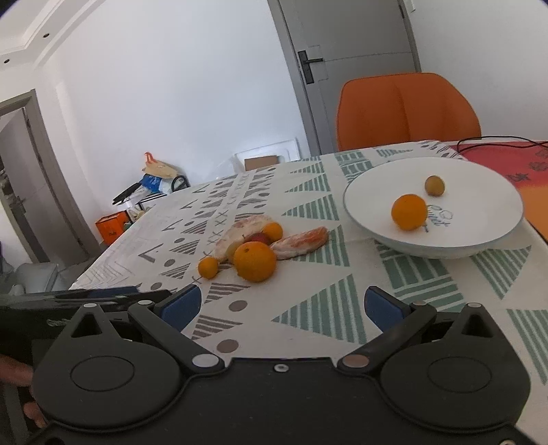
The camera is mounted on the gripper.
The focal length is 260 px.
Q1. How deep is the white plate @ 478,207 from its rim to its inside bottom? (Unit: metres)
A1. 0.034 m.

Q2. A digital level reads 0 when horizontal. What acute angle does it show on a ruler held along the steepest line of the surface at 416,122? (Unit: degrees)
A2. 71 deg.

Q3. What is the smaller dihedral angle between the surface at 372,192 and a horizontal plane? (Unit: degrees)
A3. 35 deg.

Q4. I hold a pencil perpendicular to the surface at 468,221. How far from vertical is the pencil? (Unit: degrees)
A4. 9 deg.

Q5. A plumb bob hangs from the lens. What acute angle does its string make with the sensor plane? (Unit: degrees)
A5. 29 deg.

